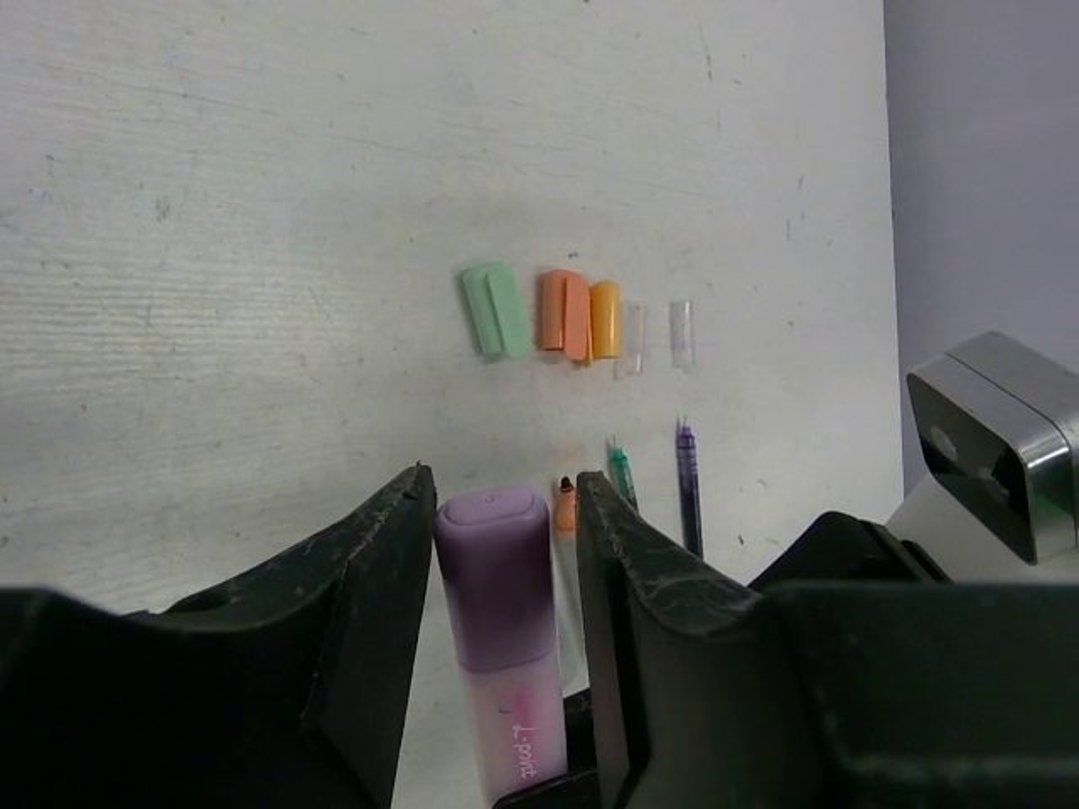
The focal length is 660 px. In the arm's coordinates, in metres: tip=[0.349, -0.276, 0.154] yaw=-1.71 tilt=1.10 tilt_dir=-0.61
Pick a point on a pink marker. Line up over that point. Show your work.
Pink marker: pixel (493, 535)
Where the gripper would land: (503, 485)
Error right in the image ~ -0.012 m
Error up in the image ~ -0.009 m
Image right, in the arm's axes = (cos(yaw), sin(yaw)) = (cos(-1.71), sin(-1.71)) = (-0.139, -0.990)
Image up, in the arm's axes = (-sin(yaw), cos(yaw)) = (0.990, -0.139)
Move = error right * image right + error up * image up = -0.012 * (-0.139, -0.990) + (-0.009) * (0.990, -0.139) = (-0.007, 0.013) m
New position = tip + move = (0.349, -0.276) + (-0.007, 0.013) = (0.342, -0.263) m
Length of the move = sqrt((-0.007)**2 + 0.013**2) = 0.015 m
Lined up before the move (within 0.02 m)? 0.015 < 0.02, so yes
